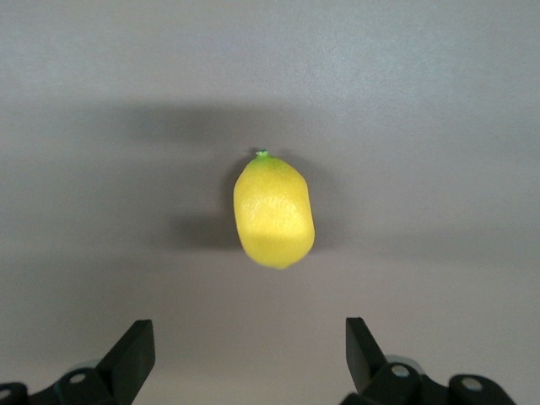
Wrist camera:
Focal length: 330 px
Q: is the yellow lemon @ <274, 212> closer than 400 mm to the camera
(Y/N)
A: Y
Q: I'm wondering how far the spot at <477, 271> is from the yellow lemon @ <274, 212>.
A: approximately 199 mm
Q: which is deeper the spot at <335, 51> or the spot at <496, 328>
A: the spot at <496, 328>
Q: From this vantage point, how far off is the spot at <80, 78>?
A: approximately 251 mm
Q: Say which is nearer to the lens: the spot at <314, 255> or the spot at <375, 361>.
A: the spot at <375, 361>
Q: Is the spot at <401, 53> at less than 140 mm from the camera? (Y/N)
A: N
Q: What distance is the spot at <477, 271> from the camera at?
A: approximately 289 mm
